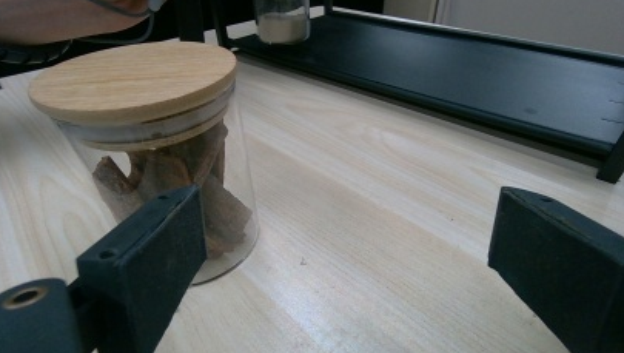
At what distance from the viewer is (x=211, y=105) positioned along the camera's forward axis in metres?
0.111

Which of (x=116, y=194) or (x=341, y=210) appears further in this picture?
(x=341, y=210)

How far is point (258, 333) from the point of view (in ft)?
0.434

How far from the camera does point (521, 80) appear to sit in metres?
0.300

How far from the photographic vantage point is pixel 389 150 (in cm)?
23.4

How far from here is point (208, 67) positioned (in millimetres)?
119

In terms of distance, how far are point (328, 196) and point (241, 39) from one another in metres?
0.315

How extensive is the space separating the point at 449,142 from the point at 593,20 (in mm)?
1482

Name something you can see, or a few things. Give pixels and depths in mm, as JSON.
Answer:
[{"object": "wood-lidded jar", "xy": [154, 137], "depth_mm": 103}]

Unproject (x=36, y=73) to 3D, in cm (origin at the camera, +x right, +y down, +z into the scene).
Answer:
(-30.2, -11.3, 36.8)

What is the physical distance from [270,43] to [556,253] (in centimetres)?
35.0

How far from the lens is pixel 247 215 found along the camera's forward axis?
6.13 inches

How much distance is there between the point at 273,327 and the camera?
0.134m

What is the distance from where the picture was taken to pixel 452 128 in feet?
0.837

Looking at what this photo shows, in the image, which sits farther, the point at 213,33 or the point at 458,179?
the point at 213,33

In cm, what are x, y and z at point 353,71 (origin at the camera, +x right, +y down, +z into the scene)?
(4.1, -10.3, 33.0)

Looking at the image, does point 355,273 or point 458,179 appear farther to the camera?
point 458,179

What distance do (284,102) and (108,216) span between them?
167mm
